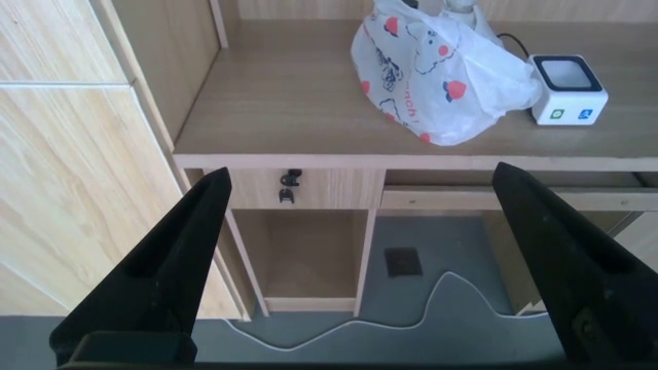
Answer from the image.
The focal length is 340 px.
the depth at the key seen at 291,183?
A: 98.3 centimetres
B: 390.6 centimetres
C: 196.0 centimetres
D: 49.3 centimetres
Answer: D
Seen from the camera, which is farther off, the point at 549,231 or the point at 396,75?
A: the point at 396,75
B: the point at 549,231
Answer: A
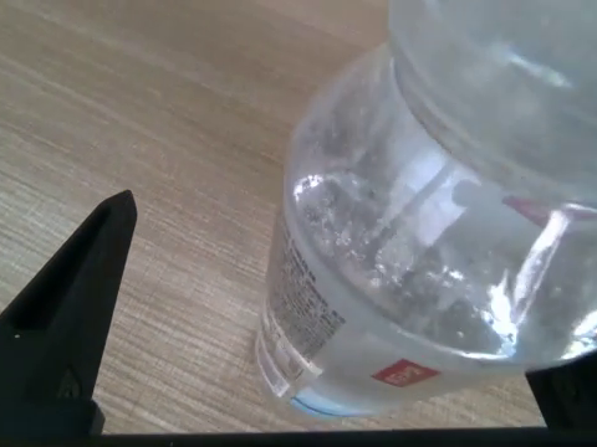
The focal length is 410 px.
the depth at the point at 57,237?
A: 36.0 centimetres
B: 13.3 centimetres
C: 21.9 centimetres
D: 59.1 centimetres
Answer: C
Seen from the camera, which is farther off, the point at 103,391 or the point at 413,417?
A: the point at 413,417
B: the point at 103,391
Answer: A
